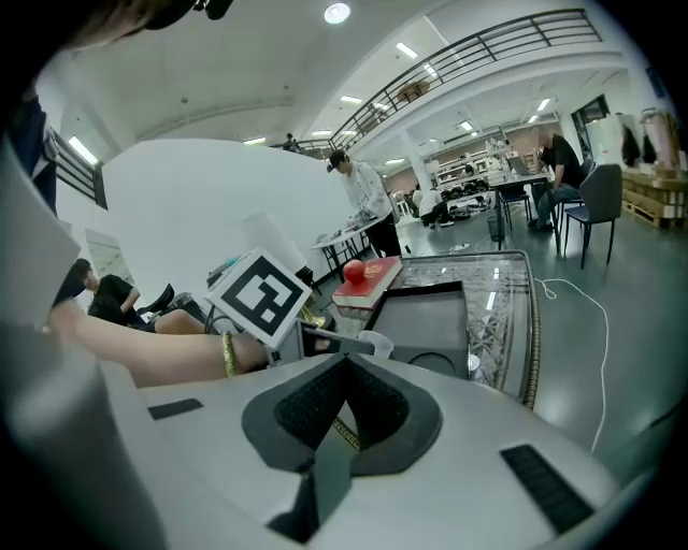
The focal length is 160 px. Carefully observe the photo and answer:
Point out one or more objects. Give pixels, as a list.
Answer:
- cup (376,345)

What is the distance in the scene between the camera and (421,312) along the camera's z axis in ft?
1.181

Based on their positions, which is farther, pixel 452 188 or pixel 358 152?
pixel 358 152

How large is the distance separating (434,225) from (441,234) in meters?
0.640

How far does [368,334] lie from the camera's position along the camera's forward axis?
0.266 meters

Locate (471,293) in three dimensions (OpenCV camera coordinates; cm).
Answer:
(31.0, 4.8, 34.0)

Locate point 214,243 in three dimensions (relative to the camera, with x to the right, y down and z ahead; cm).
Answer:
(-161.5, -38.3, 167.7)

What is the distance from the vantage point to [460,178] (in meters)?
3.029

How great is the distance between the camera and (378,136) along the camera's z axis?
11.481 ft

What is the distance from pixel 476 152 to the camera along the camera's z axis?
109.47 inches

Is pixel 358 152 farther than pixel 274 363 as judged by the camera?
Yes

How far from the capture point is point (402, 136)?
3090 millimetres

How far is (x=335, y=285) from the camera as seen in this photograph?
102.17 inches

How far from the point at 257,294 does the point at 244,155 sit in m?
2.939

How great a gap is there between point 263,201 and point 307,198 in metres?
0.797

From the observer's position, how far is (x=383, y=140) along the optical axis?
11.377 feet

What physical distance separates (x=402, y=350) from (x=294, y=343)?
222 mm

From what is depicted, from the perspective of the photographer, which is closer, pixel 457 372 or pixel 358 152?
pixel 457 372
